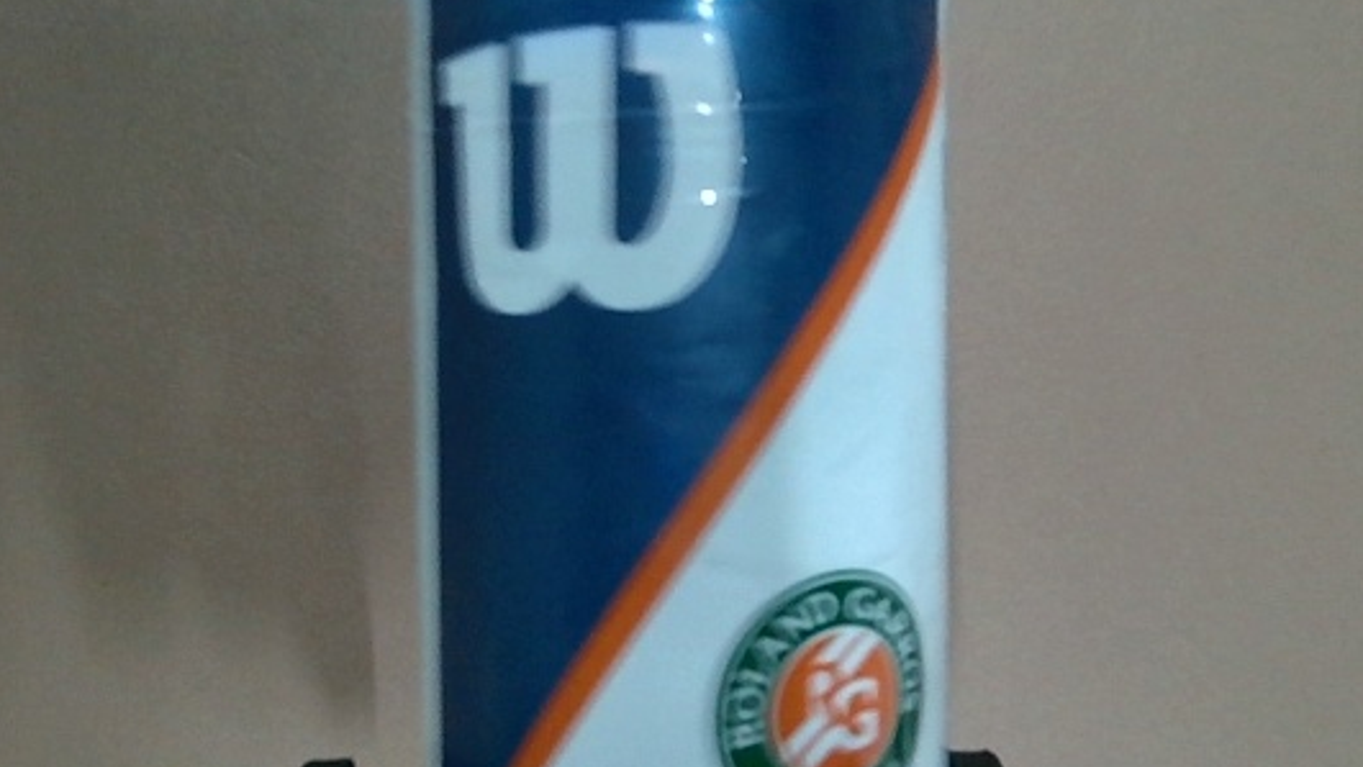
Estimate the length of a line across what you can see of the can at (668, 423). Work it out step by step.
Real span ≈ 6.1 cm
Edges: (419, 423), (943, 423)
Span in pixels = 943 − 419 = 524 px
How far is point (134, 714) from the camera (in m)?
0.176
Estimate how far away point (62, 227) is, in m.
0.174
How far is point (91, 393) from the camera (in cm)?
17.5
